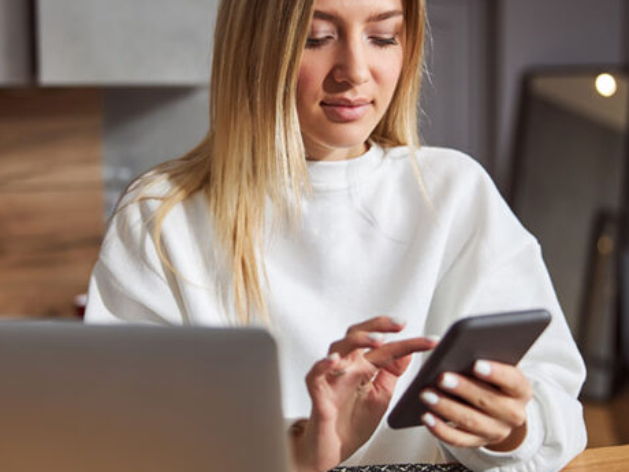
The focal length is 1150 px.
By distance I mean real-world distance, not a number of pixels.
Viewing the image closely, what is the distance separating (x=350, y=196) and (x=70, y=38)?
63.6 inches

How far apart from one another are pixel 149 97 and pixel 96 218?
1.26 ft

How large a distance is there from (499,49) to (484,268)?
435 cm

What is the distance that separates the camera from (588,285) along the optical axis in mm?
5517

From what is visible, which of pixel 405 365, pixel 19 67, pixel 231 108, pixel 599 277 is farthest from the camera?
pixel 599 277

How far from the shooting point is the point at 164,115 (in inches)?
127

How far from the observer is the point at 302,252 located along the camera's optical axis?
1.44m

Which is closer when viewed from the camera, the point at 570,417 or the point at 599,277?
the point at 570,417

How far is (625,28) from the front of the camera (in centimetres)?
585

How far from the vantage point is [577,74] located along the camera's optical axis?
559 cm

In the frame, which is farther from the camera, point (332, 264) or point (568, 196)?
point (568, 196)

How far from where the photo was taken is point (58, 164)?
10.7ft

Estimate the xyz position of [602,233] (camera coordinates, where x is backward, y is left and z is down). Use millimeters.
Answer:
(-5532, -1361, -14)

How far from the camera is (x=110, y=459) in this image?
0.77 metres

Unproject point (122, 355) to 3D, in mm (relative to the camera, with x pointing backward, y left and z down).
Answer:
(-751, 126, 78)

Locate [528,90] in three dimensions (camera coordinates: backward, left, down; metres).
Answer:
(-5.62, -1.03, -0.70)

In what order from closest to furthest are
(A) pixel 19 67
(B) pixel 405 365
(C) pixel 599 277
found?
(B) pixel 405 365 < (A) pixel 19 67 < (C) pixel 599 277

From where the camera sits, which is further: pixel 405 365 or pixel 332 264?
pixel 332 264

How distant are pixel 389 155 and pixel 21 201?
1.96 metres

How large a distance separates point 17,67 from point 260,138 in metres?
1.70

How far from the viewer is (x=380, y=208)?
1.47 metres

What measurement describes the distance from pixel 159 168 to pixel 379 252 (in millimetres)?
303

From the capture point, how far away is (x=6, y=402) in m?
0.77
